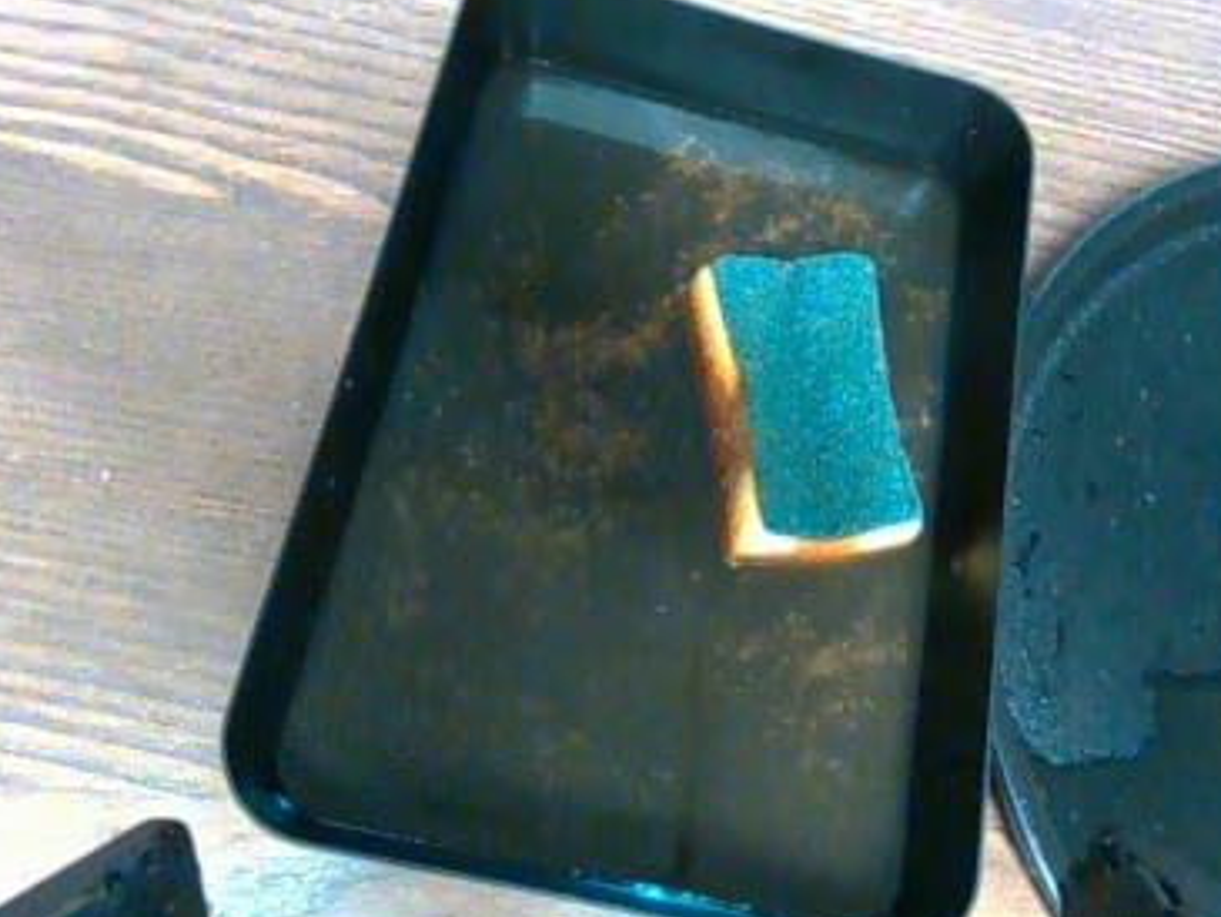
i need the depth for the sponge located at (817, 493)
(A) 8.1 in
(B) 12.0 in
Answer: (B)
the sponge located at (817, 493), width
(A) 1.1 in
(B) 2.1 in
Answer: (B)
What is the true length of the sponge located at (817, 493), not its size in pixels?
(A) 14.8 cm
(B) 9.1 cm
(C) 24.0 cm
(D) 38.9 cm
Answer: (B)
